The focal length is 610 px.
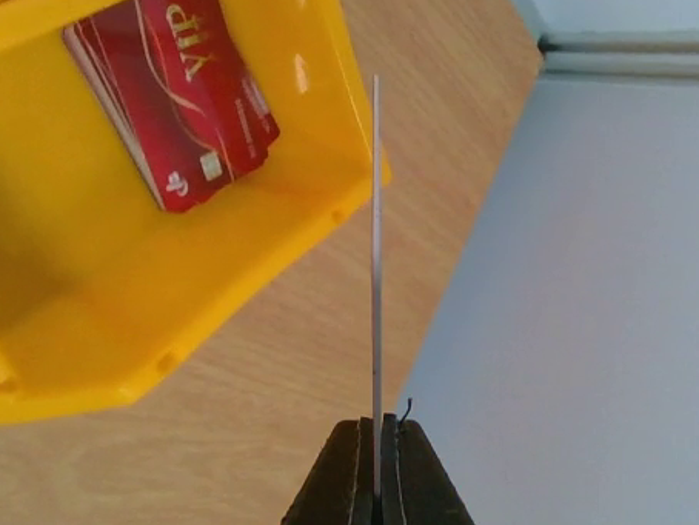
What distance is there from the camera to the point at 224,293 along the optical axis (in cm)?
22.3

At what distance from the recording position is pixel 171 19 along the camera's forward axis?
0.234 m

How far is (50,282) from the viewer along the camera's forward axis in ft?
0.817

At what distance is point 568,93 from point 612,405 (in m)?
0.257

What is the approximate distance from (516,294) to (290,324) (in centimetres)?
19.1

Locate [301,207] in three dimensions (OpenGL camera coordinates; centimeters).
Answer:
(-2.0, 2.3, -25.3)

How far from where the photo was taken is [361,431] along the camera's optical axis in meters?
0.090

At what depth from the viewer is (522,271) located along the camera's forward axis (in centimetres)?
45.8

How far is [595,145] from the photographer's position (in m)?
0.462

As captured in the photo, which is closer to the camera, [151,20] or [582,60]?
[151,20]

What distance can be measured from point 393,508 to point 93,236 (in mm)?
220

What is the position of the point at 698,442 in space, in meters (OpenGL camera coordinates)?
(0.207, -0.107, -0.355)

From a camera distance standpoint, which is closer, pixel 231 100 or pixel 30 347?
pixel 30 347

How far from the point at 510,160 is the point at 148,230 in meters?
0.331

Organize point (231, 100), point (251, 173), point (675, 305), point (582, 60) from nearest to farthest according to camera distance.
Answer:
point (231, 100)
point (251, 173)
point (675, 305)
point (582, 60)

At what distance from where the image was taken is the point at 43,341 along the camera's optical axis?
9.01 inches

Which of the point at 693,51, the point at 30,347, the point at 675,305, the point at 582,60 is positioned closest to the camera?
the point at 30,347

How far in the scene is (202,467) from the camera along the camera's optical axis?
331 mm

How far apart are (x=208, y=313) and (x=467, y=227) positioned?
0.914 ft

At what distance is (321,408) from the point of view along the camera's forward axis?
0.386 meters

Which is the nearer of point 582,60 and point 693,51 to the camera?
point 693,51

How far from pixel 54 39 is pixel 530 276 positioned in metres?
0.349

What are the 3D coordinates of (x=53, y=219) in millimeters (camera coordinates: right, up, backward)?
(-118, 17, -244)
